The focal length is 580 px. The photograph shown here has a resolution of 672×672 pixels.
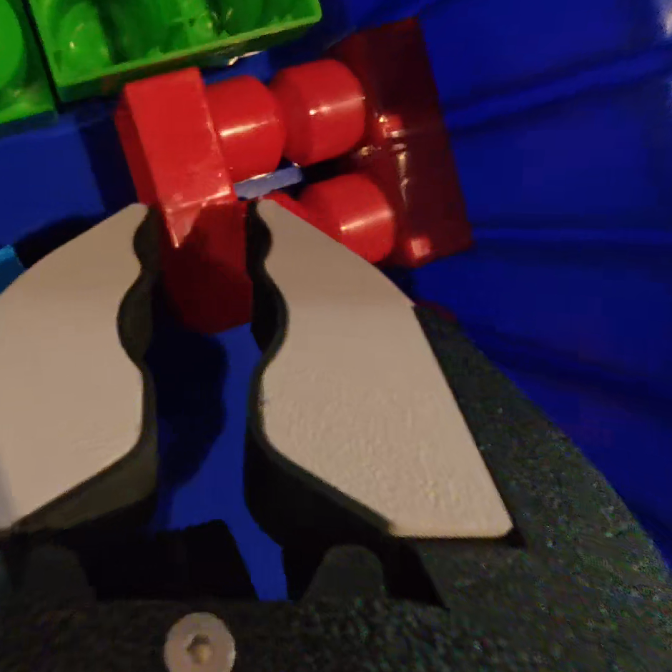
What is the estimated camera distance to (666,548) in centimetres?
15.2

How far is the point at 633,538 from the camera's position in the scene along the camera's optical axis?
7.4cm

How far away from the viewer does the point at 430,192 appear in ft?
0.511

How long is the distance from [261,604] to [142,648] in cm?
1.1

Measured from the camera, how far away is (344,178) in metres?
0.155

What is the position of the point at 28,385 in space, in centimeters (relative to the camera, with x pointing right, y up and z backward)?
(-4.2, -0.7, -7.3)

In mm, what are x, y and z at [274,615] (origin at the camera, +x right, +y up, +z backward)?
(-6, -24, -55)

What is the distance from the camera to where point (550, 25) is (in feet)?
0.392

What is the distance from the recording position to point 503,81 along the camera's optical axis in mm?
134

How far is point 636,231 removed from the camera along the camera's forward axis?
123 mm

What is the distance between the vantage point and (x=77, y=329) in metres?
0.082

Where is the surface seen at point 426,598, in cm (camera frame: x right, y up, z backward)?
(0.8, -2.5, -6.6)

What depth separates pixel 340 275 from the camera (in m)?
0.104
